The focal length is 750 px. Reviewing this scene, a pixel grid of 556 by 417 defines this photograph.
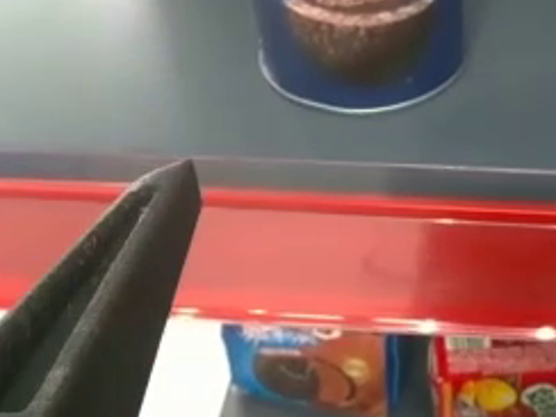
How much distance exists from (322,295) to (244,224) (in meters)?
0.03

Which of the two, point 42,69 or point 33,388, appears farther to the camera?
point 42,69

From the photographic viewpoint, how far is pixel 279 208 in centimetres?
21.4

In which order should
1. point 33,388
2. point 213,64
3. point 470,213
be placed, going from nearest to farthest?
point 33,388, point 470,213, point 213,64

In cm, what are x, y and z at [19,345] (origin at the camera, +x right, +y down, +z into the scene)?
(-2.9, 1.6, 9.3)

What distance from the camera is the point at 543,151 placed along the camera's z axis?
0.657 ft

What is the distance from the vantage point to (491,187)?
200mm

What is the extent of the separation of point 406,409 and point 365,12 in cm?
44.5

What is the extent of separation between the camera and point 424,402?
582mm

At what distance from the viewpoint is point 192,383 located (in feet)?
2.15

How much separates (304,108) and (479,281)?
7.5 centimetres

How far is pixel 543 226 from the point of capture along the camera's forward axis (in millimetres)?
194

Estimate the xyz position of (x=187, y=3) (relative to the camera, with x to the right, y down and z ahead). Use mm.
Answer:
(-31, -74, 281)

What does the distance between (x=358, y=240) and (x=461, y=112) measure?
0.05 meters

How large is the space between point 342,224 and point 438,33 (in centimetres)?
6.2

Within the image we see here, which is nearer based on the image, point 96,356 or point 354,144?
point 96,356

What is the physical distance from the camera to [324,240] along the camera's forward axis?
0.698 feet

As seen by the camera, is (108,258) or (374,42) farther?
(374,42)

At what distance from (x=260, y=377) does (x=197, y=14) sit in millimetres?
388

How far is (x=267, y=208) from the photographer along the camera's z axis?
21.4cm

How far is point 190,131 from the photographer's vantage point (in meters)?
0.23

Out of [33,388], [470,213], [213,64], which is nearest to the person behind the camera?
[33,388]

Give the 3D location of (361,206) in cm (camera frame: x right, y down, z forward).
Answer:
(2.3, -0.1, 20.6)
